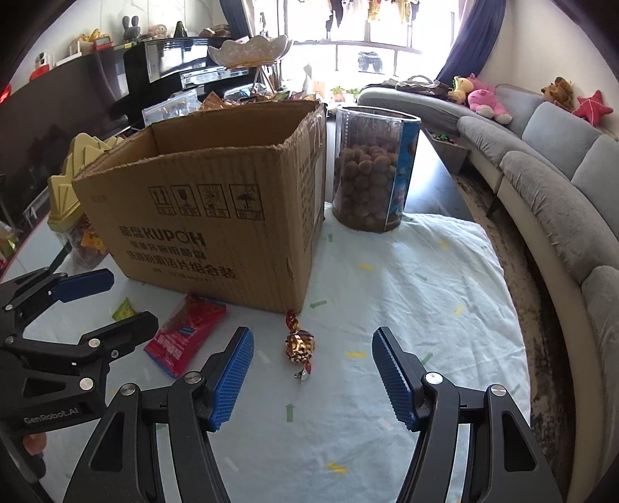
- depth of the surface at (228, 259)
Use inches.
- 6.3 inches
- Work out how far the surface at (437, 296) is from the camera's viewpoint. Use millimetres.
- 218 millimetres
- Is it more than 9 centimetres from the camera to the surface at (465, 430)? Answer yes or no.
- yes
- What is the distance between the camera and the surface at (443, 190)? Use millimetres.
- 373 millimetres
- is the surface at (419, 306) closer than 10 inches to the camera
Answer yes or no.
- yes
